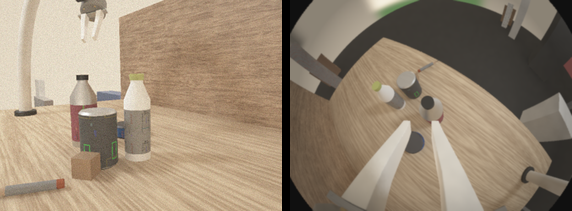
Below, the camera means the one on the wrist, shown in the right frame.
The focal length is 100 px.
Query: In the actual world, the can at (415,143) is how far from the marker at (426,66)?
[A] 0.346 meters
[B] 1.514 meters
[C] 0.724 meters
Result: A
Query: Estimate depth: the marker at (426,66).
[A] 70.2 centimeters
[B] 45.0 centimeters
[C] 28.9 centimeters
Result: B
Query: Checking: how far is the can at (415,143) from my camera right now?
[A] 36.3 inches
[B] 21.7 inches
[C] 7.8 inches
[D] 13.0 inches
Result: D
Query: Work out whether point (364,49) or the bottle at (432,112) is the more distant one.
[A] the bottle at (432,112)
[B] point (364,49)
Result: B
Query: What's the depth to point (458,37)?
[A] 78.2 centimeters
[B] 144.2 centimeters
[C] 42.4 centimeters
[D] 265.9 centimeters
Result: B
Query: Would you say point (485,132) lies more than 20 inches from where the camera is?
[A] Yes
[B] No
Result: B
